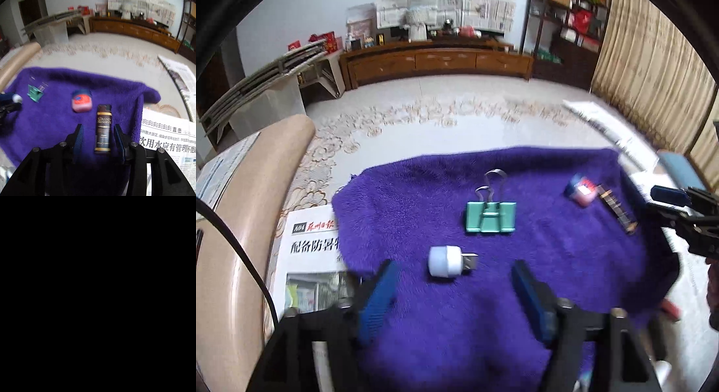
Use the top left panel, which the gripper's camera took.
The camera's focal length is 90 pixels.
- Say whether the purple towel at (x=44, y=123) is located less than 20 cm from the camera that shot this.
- yes
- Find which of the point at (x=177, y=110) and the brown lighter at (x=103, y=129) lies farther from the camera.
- the point at (x=177, y=110)
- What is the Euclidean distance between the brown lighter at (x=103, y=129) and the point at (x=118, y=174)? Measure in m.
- about 0.074 m
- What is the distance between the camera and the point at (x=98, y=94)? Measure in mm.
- about 172 mm
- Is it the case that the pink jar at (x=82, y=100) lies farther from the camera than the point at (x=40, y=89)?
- no
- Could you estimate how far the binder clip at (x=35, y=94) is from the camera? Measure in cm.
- about 17.2 cm
